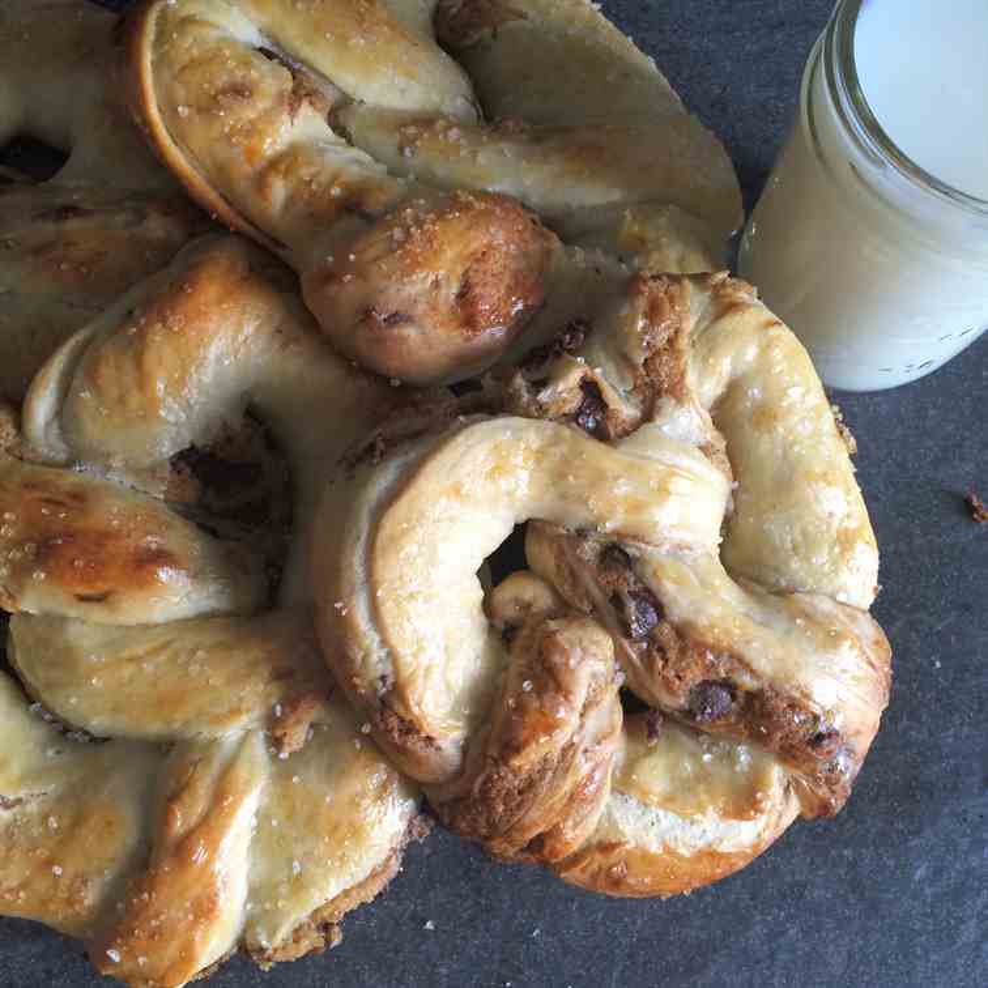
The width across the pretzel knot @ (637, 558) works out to 13.1 centimetres.
